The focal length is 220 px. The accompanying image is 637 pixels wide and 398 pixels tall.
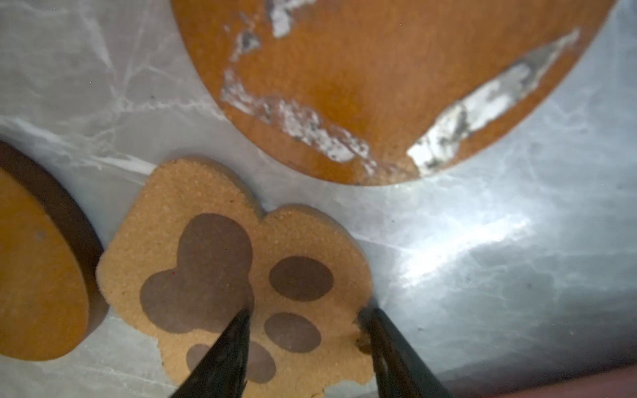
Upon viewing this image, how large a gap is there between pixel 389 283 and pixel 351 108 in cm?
6.6

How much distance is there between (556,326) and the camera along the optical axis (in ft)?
0.29

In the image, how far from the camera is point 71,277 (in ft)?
0.30

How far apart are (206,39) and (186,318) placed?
10.1cm

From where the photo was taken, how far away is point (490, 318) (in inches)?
3.53

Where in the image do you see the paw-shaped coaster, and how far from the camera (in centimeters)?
[206, 262], 8.8 centimeters

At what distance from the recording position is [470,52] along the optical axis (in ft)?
0.18

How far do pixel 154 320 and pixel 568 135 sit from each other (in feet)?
0.55

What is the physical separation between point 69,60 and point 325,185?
0.322 ft

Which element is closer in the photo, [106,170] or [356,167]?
[356,167]

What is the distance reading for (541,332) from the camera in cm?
8.9

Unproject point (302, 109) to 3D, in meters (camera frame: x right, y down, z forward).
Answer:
(-0.002, -0.023, 0.064)

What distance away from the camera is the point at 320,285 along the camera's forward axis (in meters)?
0.09

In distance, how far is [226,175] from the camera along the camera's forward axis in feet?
0.26

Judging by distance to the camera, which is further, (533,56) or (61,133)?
(61,133)

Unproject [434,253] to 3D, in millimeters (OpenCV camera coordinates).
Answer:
(47, 21, 84)

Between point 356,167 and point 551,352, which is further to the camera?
point 551,352

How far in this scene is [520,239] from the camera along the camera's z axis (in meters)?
0.08
